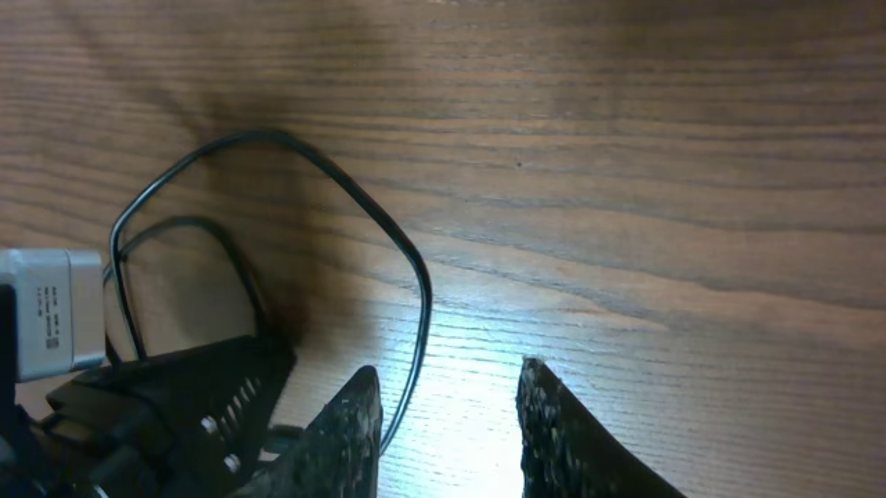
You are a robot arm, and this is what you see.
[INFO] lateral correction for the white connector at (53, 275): Left.
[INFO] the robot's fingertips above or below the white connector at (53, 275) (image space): Below.
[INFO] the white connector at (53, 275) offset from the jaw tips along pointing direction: 6 centimeters.
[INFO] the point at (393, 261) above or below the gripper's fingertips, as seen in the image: Above.
